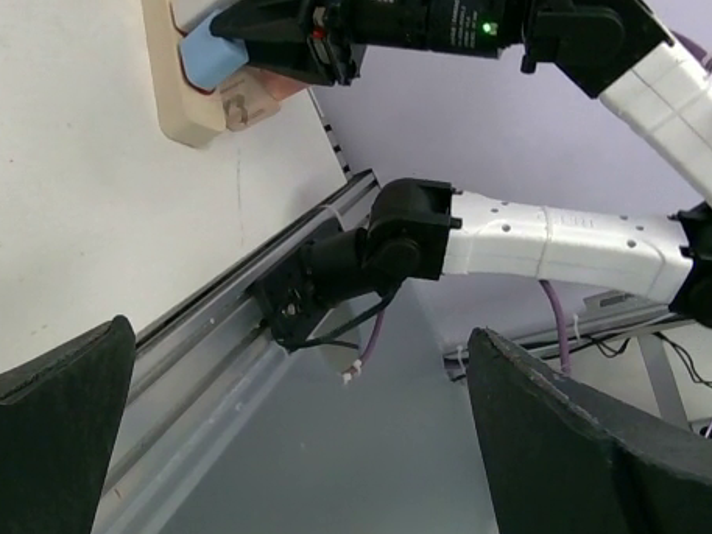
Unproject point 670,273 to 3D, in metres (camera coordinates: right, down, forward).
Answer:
(0.241, 0.005, 0.479)

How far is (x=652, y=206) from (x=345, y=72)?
49.2cm

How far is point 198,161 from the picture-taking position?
50.0cm

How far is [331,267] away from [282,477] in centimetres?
18.6

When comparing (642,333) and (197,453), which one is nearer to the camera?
(197,453)

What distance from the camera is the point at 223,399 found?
17.14 inches

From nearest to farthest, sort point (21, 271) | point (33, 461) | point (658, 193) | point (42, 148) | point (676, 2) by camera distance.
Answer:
point (33, 461) < point (21, 271) < point (42, 148) < point (676, 2) < point (658, 193)

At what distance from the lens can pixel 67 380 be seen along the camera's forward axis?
0.108m

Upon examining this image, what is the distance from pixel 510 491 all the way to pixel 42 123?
14.07 inches

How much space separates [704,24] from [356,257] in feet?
1.566

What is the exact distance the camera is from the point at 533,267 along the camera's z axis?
0.506 metres

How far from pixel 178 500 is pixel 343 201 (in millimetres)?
436

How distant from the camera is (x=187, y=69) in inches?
18.39

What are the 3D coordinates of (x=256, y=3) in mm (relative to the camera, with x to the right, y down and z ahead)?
(-70, -185, 423)

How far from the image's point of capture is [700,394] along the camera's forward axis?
2.709 ft

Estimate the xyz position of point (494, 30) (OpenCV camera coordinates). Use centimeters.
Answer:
(8.8, -15.0, 39.0)

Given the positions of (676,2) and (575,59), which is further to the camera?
(676,2)

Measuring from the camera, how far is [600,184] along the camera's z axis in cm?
77.1

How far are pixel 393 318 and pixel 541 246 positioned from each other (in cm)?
29.5

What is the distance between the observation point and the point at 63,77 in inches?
15.41

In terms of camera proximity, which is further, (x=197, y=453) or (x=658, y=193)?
(x=658, y=193)

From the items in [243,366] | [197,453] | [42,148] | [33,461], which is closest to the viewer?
[33,461]

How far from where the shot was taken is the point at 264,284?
506 mm
